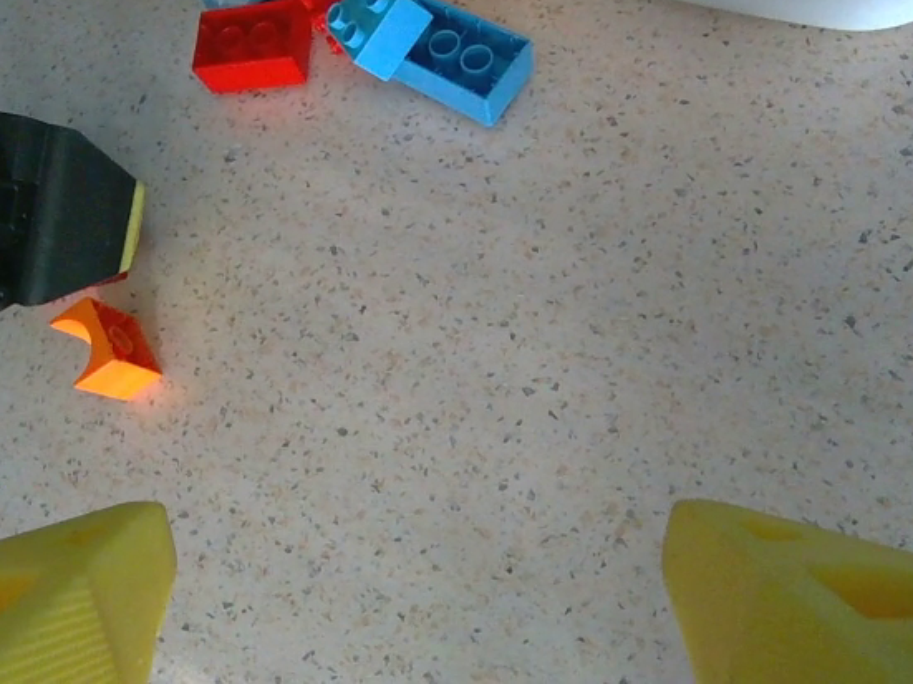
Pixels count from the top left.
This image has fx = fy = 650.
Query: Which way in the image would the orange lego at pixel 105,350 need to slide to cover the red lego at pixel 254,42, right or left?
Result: Right
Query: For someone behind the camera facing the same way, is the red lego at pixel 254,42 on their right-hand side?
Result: No
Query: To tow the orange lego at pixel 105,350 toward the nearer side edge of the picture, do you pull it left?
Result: Yes
